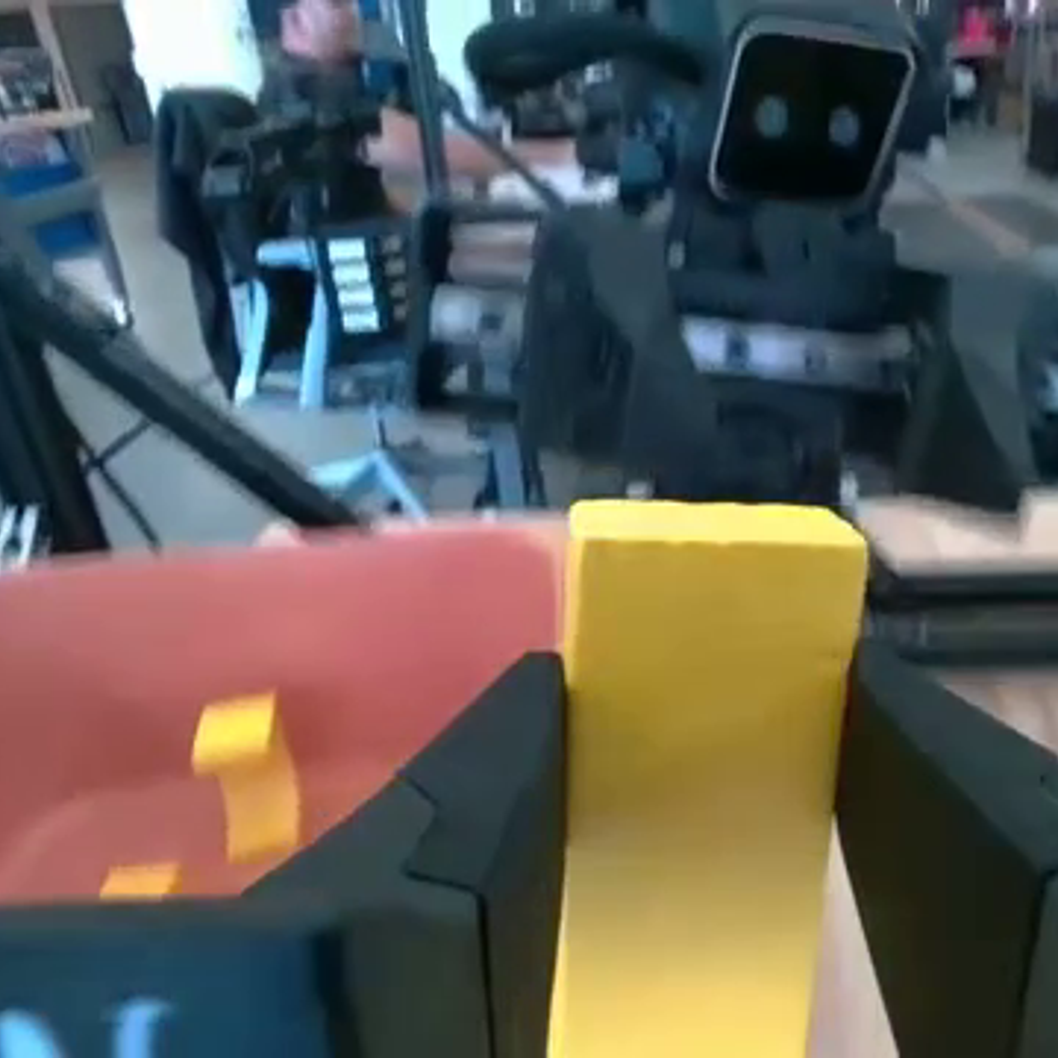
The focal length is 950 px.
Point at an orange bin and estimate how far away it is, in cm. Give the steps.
Location: (39, 677)
Opposite edges: (101, 562), (127, 864)
Span in the image = √((127 - 101)² + (864 - 562)²) = 303 px
Actual span ≈ 12.8 cm
Depth = focal length × actual span / span in the image = 950 × 12.8 / 303 = 40.1 cm
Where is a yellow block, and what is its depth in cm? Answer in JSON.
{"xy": [712, 589], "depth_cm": 9.5}
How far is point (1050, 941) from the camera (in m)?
0.06
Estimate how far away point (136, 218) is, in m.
4.48
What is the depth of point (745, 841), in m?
0.10
